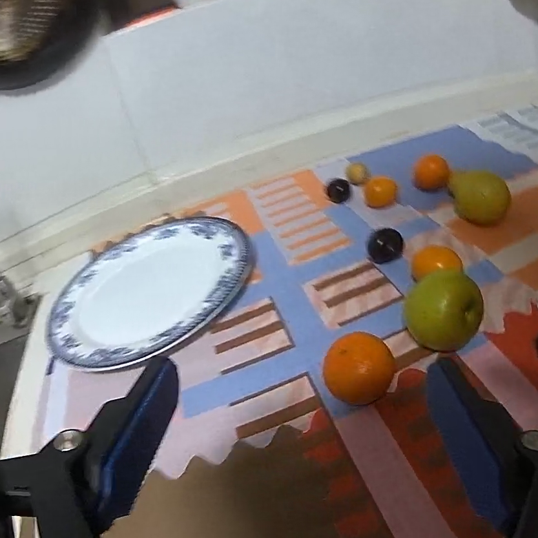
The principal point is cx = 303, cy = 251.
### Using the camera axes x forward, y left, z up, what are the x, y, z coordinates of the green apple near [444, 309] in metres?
(0.214, -0.081, -0.030)

